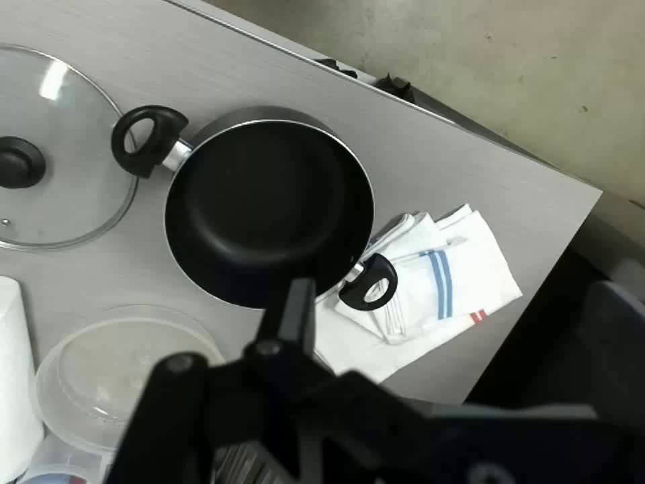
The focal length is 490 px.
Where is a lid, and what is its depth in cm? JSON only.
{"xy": [69, 179], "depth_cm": 60.0}
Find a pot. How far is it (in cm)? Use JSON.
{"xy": [267, 202], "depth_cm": 65.3}
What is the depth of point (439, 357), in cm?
86.4
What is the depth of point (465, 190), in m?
0.721
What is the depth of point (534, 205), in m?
0.759
